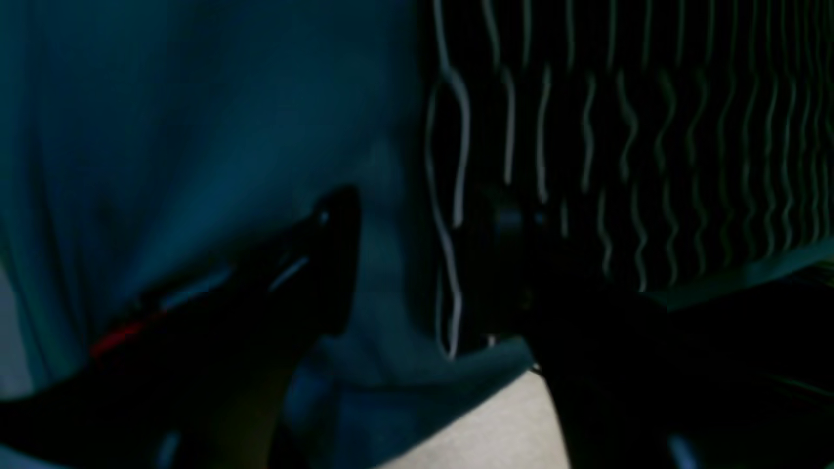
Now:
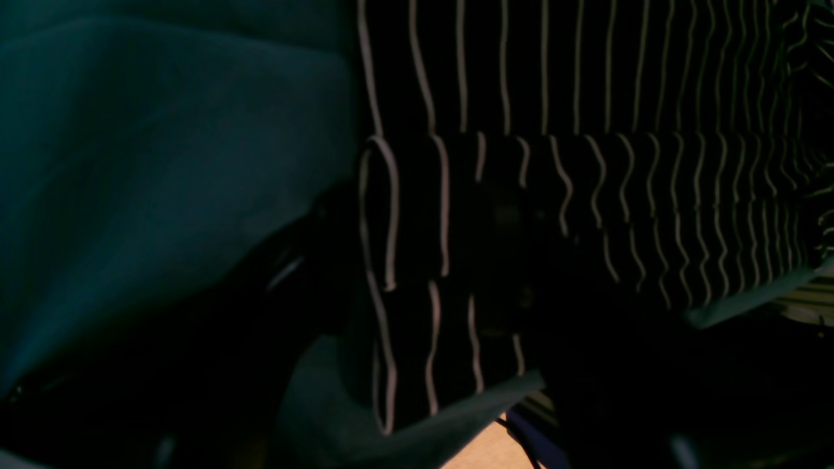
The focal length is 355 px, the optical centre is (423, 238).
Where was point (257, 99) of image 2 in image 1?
[330, 39]
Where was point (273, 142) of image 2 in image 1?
[345, 82]
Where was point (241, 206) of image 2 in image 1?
[319, 144]
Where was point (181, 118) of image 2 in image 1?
[264, 59]
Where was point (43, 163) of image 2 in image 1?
[152, 102]
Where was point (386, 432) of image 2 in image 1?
[449, 358]
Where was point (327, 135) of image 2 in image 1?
[394, 75]
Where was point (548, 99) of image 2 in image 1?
[613, 35]
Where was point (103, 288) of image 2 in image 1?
[207, 217]
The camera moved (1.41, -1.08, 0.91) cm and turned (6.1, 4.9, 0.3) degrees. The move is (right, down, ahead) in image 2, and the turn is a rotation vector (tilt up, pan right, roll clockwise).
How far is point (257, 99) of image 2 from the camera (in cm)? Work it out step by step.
Same point in image 1: (330, 39)
Lens distortion: small
Without the rotation = (330, 39) rotated by (-6.1, -4.9, -0.3) degrees = (302, 82)
Shift in x = 302 − 257 = 45 px
Pixels from centre = 302 − 423 = -121 px
Depth = (focal length × move right − pixels from centre × move ahead) ÷ shift = (355 × 1.41 − (-121) × 0.91) ÷ 45 = (500.55 − (-110.11)) ÷ 45 = 610.66 ÷ 45 = 13.6 cm
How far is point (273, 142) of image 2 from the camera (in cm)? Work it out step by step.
Same point in image 1: (345, 82)
Lens distortion: small
Without the rotation = (345, 82) rotated by (-6.1, -4.9, -0.3) degrees = (316, 123)
Shift in x = 316 − 273 = 43 px
Pixels from centre = 316 − 423 = -107 px
Depth = (focal length × move right − pixels from centre × move ahead) ÷ shift = (355 × 1.41 − (-107) × 0.91) ÷ 43 = (500.55 − (-97.37)) ÷ 43 = 597.92 ÷ 43 = 13.9 cm
